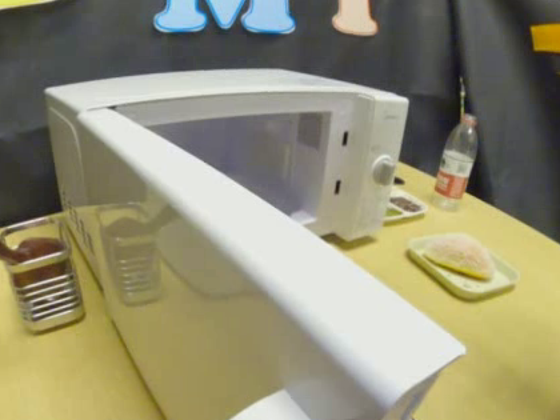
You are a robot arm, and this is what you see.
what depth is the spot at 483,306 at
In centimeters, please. 57.4 cm.
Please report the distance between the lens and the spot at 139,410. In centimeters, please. 34.4 cm.
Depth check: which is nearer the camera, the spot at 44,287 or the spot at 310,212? The spot at 44,287.
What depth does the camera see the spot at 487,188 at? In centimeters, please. 123.1 cm.
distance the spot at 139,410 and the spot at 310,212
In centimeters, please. 40.8 cm.
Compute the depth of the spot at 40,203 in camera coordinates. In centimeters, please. 69.2 cm.
